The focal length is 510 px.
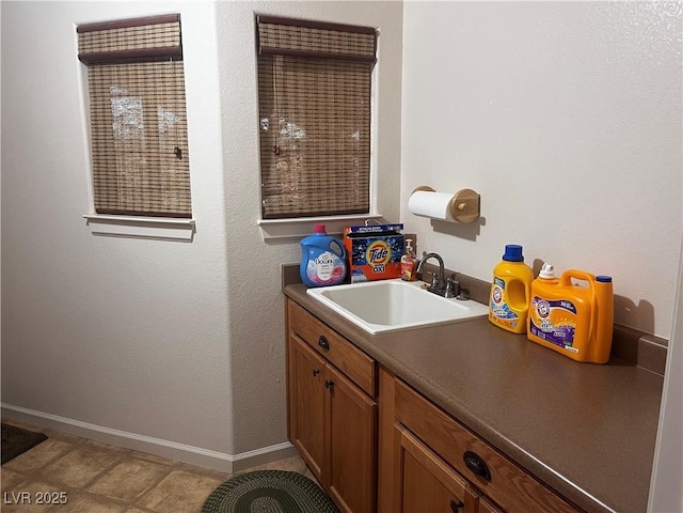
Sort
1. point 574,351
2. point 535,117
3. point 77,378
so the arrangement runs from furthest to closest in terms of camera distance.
point 77,378 → point 535,117 → point 574,351

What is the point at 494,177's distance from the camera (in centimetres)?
177

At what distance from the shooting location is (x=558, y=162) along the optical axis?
151 cm

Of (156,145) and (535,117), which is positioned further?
(156,145)

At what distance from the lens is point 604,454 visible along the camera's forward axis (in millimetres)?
914

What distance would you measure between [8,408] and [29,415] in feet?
0.49

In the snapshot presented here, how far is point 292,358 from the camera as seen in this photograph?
2215 mm

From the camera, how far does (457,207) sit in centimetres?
184

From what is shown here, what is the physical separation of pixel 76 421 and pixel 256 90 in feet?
6.11

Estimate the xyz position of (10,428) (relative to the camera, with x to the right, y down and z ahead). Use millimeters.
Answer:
(-1702, 880, 2633)

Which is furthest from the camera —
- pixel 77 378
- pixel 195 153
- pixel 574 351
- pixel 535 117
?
pixel 77 378

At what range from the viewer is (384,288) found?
2.15 meters

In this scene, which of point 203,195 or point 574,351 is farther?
point 203,195

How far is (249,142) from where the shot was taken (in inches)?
82.2

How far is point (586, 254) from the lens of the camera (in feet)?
4.73

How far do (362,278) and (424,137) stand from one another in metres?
0.65

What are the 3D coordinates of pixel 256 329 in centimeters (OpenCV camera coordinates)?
(-37, 32, 223)

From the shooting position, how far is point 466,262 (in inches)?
77.0

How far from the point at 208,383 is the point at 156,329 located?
34 centimetres

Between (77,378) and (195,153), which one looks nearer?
(195,153)

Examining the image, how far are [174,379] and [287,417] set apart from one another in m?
0.54

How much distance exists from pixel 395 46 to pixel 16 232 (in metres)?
2.01

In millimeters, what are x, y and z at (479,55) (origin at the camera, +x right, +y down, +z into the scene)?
(485, -705, 1798)
